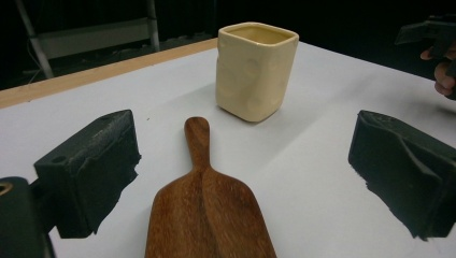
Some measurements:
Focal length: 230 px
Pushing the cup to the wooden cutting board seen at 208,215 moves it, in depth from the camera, closer
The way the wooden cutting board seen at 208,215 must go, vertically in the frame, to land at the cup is up.
